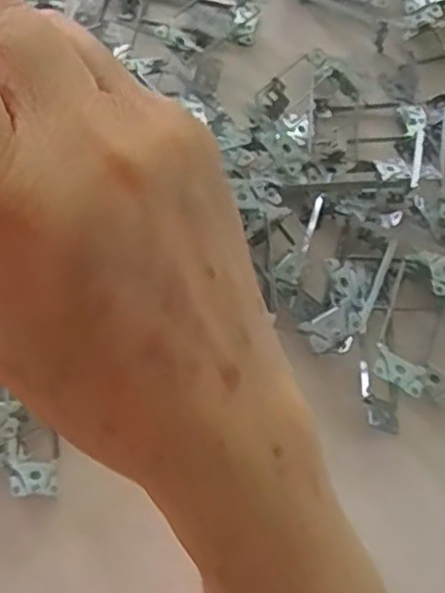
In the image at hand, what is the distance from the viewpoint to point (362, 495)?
1.354ft

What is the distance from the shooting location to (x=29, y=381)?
165 millimetres

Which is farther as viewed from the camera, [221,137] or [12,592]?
[221,137]

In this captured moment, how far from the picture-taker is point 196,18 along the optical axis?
1.619 feet

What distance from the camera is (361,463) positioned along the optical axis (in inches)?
16.52

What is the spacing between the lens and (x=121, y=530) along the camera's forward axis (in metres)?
0.38

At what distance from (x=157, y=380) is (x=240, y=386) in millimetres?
27

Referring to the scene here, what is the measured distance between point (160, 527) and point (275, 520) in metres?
0.20

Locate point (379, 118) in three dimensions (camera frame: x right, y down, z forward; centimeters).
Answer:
(11.4, -13.1, 50.4)

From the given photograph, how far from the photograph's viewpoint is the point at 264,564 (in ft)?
0.68

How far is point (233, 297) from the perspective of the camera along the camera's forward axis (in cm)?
18.2

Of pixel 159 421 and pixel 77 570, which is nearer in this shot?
pixel 159 421

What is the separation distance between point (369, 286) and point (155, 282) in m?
0.29

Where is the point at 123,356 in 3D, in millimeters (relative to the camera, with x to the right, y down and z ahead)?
(-24, 14, 160)

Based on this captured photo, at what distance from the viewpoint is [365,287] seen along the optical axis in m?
0.43

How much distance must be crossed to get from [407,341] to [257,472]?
0.28m

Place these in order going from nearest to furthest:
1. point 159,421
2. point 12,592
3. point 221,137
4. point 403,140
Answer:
point 159,421 → point 12,592 → point 221,137 → point 403,140

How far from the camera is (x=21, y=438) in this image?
1.268 ft

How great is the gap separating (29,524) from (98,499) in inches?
1.65

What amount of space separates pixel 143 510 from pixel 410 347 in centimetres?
19.7

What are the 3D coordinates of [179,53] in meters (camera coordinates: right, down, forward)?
(-0.032, -0.174, 0.477)

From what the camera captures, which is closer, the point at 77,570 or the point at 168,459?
the point at 168,459

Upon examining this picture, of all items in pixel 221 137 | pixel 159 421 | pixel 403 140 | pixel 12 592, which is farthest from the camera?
pixel 403 140
